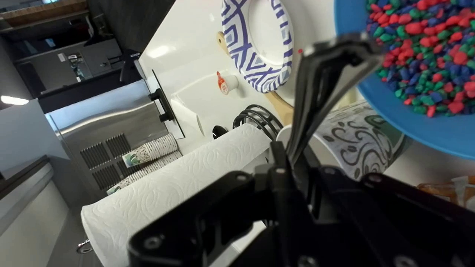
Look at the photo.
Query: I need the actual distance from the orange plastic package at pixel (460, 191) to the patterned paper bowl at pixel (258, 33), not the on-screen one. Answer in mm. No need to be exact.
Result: About 305 millimeters
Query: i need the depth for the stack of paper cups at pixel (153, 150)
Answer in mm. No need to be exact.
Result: About 1275 millimeters
